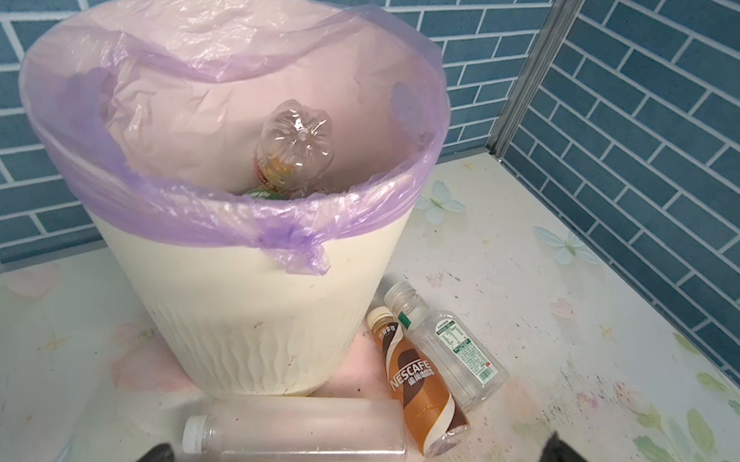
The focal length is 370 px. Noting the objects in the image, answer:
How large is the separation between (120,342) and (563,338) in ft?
1.89

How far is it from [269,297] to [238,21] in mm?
247

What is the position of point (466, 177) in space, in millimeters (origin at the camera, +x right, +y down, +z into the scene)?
(187, -95, 738)

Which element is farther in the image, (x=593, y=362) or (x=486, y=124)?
(x=486, y=124)

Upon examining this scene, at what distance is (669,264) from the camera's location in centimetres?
64.1

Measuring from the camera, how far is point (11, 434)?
33.0 cm

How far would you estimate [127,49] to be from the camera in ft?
0.88

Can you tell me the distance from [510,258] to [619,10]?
406 mm

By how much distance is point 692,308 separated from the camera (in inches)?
24.74

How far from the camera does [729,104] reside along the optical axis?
1.749 ft

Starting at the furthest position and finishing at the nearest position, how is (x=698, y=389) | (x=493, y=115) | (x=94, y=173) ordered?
(x=493, y=115) → (x=698, y=389) → (x=94, y=173)

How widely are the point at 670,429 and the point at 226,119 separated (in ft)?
2.09

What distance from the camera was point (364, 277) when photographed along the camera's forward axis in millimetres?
261

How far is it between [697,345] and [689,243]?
169 millimetres

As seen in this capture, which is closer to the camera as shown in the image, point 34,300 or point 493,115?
point 34,300

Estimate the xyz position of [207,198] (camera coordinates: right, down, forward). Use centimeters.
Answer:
(-7.1, -1.3, 15.7)

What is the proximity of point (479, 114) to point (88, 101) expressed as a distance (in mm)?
717

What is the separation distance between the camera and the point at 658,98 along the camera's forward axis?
59.9 centimetres

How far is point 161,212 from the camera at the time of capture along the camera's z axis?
0.517ft

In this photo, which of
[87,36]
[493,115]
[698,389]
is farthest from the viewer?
[493,115]

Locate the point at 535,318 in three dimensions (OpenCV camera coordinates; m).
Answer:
(0.240, 0.122, 0.545)

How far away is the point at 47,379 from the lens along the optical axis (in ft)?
1.20
